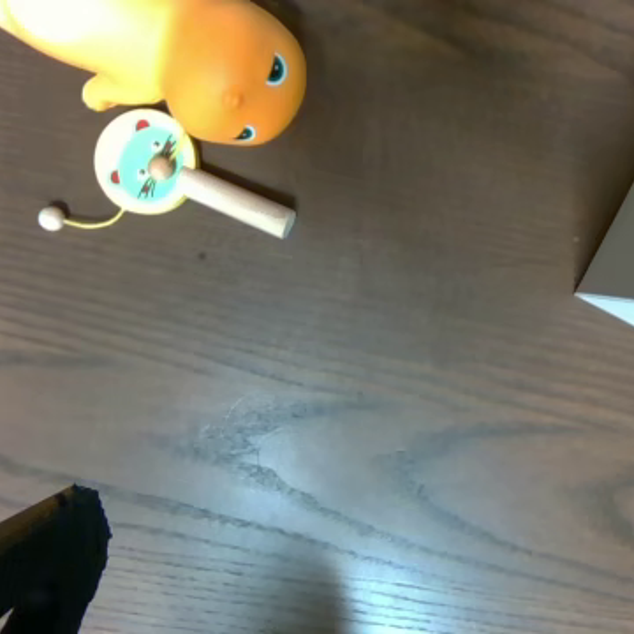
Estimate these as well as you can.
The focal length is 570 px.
In a selfie-style mirrored version of this photo, is the wooden handle on the left side? no
Which half of a mirrored copy of this photo contains the wooden handle, right or left? right
